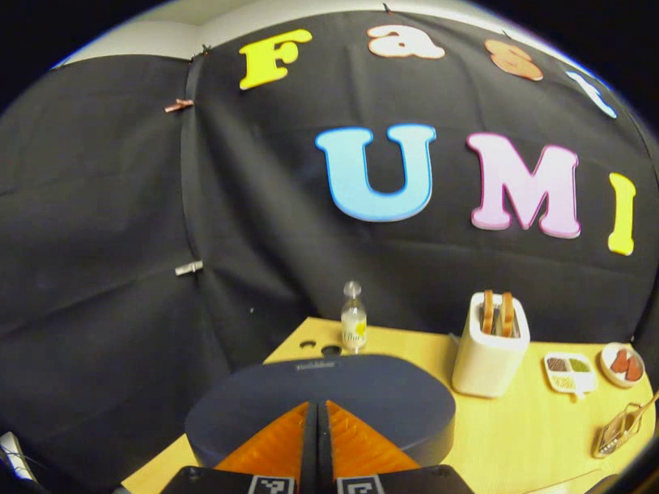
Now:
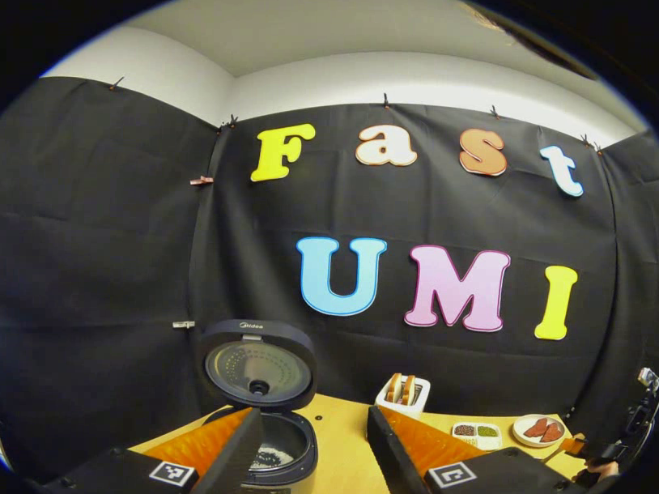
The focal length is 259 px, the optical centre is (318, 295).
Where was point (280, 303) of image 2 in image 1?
[306, 216]
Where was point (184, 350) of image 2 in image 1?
[196, 299]
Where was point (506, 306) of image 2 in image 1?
[581, 209]
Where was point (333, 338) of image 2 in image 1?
[383, 251]
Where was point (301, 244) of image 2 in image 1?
[322, 140]
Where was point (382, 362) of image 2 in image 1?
[447, 277]
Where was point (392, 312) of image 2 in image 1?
[453, 212]
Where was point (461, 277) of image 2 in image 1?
[532, 171]
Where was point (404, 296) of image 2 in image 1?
[467, 193]
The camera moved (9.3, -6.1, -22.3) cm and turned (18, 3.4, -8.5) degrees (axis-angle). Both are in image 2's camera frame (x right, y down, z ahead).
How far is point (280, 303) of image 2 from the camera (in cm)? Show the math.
Match in image 1: (306, 216)
Lens distortion: too large to triangulate
Depth ~ 101.9 cm
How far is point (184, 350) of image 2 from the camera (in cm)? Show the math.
Match in image 1: (196, 299)
Lens distortion: too large to triangulate
Depth ~ 106.4 cm
